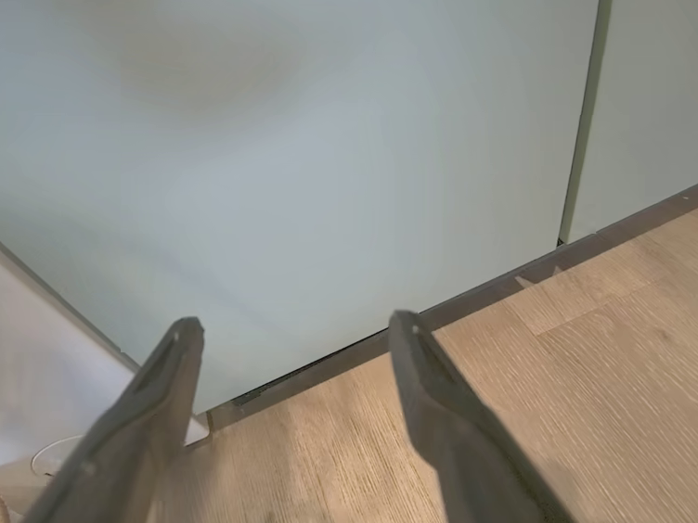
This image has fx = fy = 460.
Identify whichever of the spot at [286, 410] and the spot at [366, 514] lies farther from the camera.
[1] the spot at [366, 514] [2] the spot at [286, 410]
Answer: 2
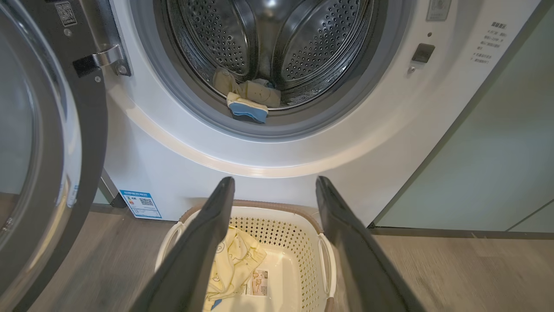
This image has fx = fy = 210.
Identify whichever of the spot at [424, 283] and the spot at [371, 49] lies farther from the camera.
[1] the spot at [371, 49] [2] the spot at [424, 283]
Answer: 2
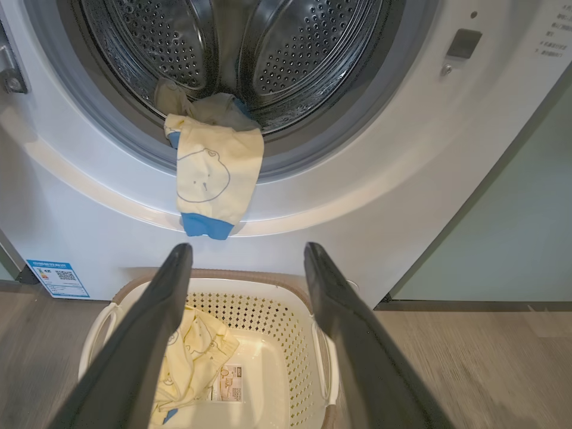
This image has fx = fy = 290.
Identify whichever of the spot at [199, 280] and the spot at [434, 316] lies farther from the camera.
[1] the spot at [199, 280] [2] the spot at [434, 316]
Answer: 2
